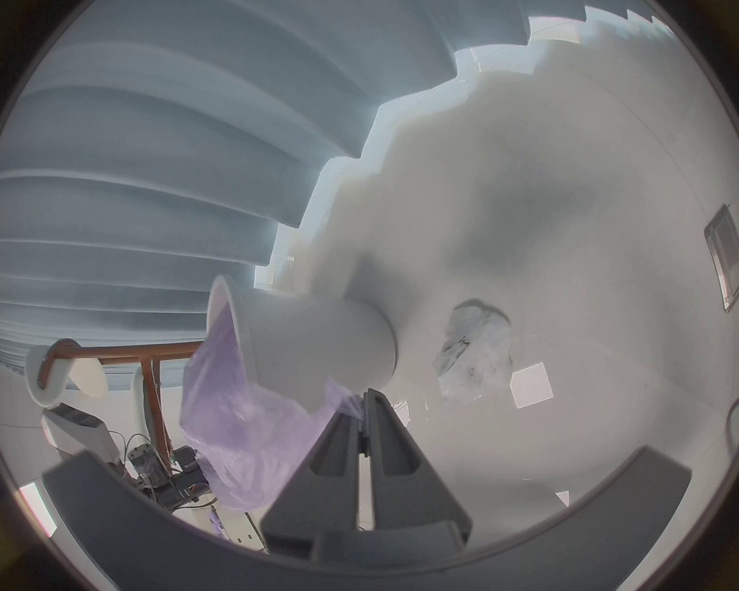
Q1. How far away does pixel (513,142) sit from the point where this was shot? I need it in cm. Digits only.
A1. 19.4

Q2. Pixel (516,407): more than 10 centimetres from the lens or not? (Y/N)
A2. Y

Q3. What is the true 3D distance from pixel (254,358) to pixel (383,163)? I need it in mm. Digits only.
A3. 391

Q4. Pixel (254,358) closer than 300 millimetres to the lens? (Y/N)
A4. Y

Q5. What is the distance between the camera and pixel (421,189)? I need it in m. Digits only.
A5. 0.298

